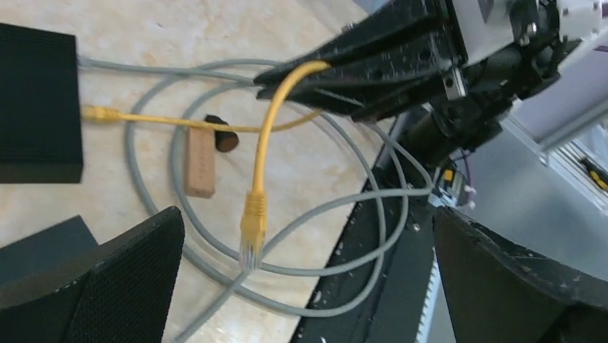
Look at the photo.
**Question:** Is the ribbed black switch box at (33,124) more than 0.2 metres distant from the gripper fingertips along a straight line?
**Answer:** Yes

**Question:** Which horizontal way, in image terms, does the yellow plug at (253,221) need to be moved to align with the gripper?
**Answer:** right

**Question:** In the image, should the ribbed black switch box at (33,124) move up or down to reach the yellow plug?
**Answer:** down

